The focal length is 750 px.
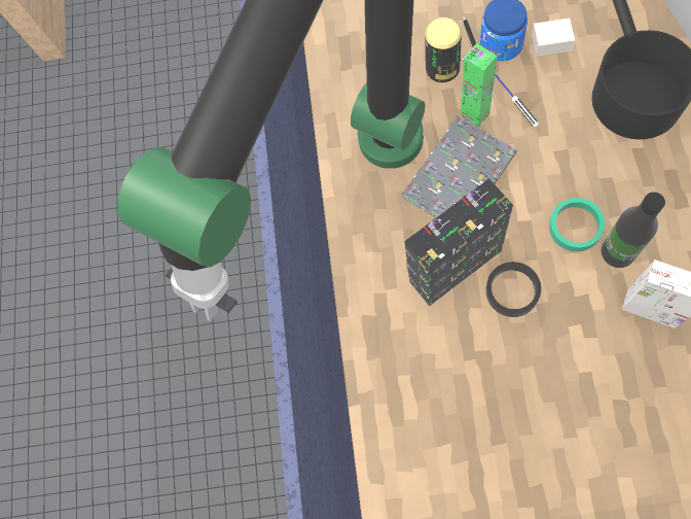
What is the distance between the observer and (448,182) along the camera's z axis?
136.2 cm

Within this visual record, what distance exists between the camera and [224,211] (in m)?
0.762

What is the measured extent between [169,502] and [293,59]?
1642mm

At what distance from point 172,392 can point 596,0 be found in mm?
1530

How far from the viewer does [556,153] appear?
4.484 feet

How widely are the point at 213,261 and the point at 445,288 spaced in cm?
58.0

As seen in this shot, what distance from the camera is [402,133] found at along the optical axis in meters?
1.275

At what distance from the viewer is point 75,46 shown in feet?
8.572

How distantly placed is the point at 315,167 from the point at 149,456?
952 mm

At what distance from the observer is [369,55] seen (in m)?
1.154

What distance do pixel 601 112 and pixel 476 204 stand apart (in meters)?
0.402

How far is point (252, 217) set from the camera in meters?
2.340

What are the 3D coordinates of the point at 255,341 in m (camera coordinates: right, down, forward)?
(-0.263, 0.240, 2.218)

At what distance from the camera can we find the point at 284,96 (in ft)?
4.952

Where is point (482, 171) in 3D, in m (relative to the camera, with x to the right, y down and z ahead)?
(0.250, -0.160, 1.361)

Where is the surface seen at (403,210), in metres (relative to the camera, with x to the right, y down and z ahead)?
(0.106, -0.089, 1.368)

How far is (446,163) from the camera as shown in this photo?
1374 mm
